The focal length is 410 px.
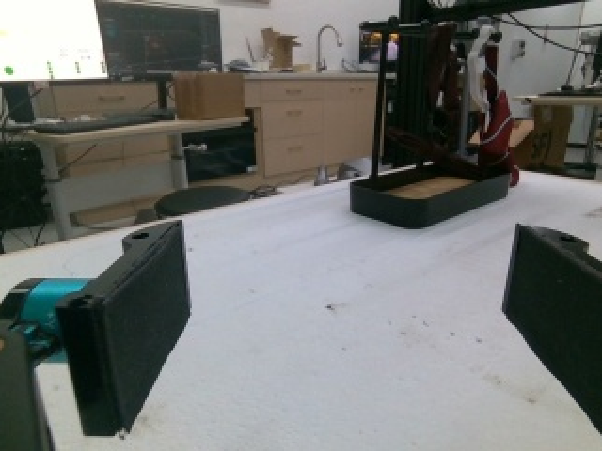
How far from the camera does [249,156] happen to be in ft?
9.703

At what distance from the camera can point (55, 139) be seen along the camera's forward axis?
4.031 feet

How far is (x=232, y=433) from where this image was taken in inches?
6.65

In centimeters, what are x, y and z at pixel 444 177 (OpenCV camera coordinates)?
(19.7, -6.6, 55.4)

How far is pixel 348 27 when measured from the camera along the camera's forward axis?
3388 millimetres

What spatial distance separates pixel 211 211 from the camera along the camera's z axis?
46.0 cm

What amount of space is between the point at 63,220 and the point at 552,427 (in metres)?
1.842

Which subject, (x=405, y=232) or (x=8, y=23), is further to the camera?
(x=8, y=23)

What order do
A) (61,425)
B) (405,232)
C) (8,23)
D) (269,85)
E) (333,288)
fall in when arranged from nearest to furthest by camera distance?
(61,425), (333,288), (405,232), (8,23), (269,85)

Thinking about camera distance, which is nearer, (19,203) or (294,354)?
(294,354)

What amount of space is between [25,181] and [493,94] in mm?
2436

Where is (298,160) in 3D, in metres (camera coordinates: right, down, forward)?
(-0.020, -0.499, 3.145)

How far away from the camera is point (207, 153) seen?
276.0cm

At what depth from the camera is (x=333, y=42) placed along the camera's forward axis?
3336mm

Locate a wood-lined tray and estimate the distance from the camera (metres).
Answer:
(397,207), 0.396 metres

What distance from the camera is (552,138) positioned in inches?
86.03

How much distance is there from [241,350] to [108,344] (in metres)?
0.163

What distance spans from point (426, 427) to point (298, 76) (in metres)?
3.011
